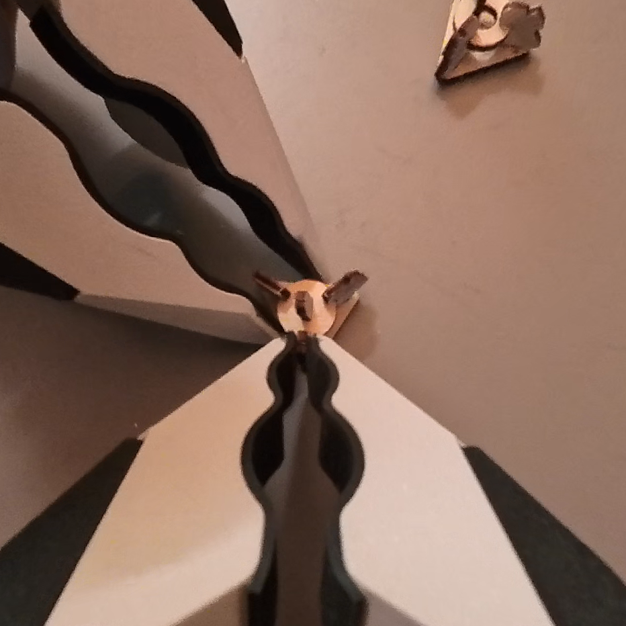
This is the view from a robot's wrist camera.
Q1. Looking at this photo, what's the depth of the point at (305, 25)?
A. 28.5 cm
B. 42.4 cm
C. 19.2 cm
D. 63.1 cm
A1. C.

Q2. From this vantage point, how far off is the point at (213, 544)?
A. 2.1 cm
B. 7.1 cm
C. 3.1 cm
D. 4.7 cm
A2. B.

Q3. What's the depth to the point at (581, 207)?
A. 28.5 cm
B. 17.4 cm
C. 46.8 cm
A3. B.

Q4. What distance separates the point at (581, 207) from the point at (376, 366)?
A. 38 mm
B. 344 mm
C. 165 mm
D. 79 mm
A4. D.

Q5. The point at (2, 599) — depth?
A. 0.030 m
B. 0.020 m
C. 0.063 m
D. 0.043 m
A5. C.

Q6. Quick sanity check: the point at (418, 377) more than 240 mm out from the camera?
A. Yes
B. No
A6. B.

